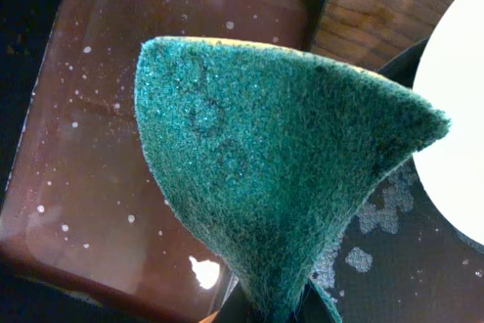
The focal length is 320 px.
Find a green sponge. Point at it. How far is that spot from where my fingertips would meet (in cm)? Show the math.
Where the fingertips would meet: at (270, 289), depth ≈ 9.5 cm
Green sponge: at (279, 128), depth ≈ 6.4 cm
Ahead = object depth - fingertip depth = 6.4 - 9.5 = -3.1 cm
Right of the fingertips ≈ 0.2 cm
Down from the fingertips ≈ -4.3 cm
Total distance = √(ahead² + right² + down²) = √((-3.1)² + 0.2² + (-4.3)²) = 5.3 cm
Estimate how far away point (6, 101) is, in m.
0.209
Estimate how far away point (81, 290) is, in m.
0.232
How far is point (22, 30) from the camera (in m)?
0.203
